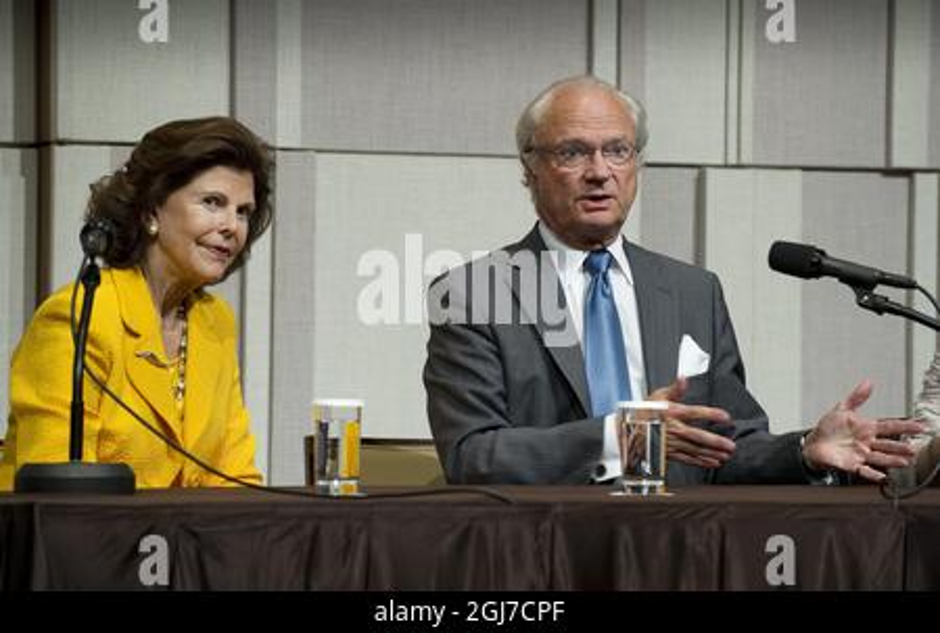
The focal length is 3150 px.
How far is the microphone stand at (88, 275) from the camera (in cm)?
447.8
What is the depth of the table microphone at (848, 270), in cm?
471.7
